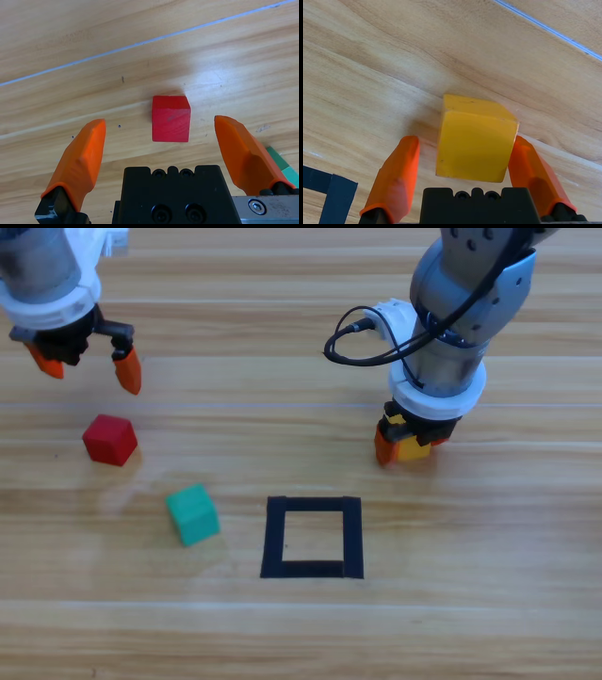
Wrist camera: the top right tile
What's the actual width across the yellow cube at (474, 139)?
0.04 metres
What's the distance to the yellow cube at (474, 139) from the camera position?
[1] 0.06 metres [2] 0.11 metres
[2] 0.11 metres
